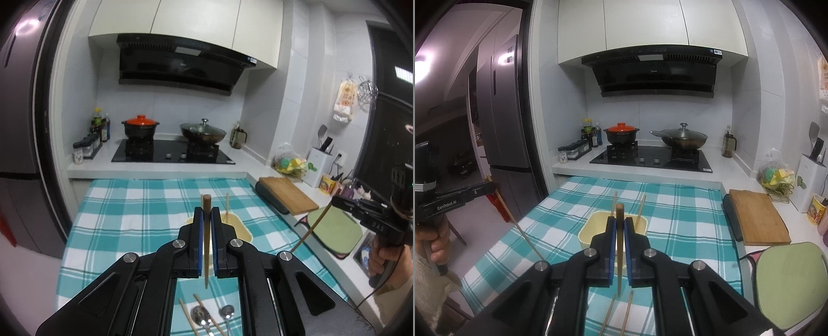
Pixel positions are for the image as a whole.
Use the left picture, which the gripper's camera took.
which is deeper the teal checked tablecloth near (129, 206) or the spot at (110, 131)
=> That would be the spot at (110, 131).
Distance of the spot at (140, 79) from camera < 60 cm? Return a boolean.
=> false
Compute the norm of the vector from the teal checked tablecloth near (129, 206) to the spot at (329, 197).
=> ~113.3 cm
